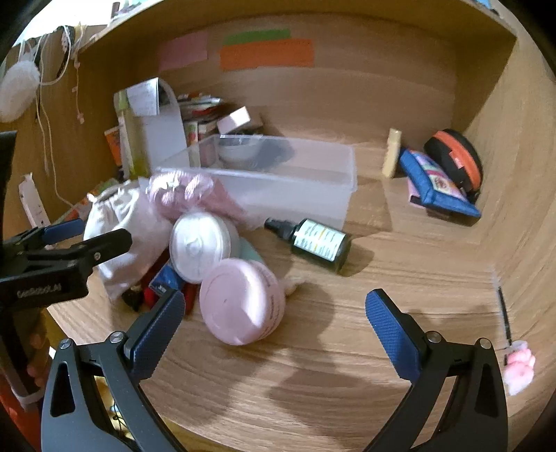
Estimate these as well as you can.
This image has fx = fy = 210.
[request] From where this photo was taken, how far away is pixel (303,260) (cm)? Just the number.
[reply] 22.5
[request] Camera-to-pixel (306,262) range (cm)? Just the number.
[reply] 22.2
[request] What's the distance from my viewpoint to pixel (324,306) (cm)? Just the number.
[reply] 17.9
